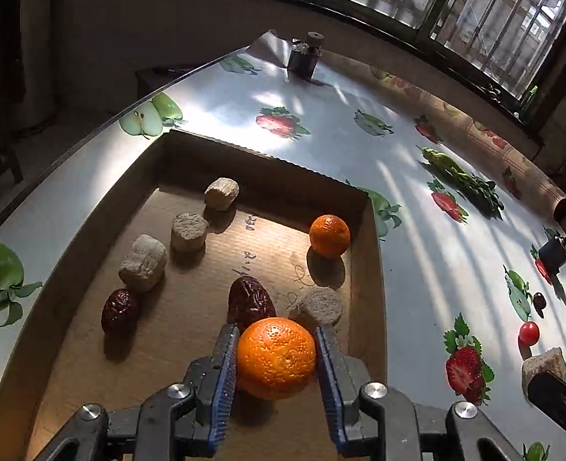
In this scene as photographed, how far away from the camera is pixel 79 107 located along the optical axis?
58.23 inches

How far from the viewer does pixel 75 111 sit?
148.0 centimetres

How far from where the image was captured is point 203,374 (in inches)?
3.37

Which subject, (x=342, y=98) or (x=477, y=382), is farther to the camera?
(x=342, y=98)

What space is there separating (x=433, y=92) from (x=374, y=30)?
356mm

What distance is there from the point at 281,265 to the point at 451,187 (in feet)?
1.193

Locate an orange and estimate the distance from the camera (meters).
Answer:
(277,359), 0.103 meters

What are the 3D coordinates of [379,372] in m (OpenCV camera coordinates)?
(0.061, 0.087, 0.166)

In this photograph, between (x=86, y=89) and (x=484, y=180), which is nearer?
(x=484, y=180)

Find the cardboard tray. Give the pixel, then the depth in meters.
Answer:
[370,266], 0.233 meters

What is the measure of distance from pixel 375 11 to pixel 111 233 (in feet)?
4.523

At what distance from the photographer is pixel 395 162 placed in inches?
16.81

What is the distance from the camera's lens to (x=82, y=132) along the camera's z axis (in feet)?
4.522

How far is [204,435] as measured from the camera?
0.207ft

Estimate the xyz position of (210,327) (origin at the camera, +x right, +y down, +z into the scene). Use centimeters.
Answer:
(-4.7, 6.3, 18.7)

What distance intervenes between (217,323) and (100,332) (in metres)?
0.080

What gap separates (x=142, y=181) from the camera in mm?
236

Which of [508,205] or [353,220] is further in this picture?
[508,205]

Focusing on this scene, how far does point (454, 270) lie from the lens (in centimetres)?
30.6
